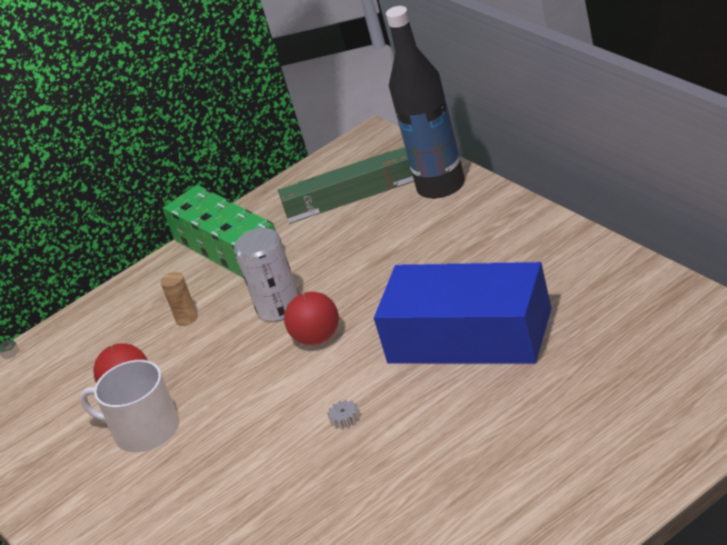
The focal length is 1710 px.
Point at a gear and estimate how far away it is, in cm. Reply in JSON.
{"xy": [343, 414], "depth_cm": 219.1}
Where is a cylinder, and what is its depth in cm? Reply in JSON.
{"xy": [179, 299], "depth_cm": 242.4}
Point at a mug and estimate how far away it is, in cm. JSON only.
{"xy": [134, 406], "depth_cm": 220.7}
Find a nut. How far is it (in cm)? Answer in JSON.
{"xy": [8, 349], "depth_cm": 248.6}
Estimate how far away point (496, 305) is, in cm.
218.6
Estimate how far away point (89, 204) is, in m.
2.877
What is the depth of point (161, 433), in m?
2.247
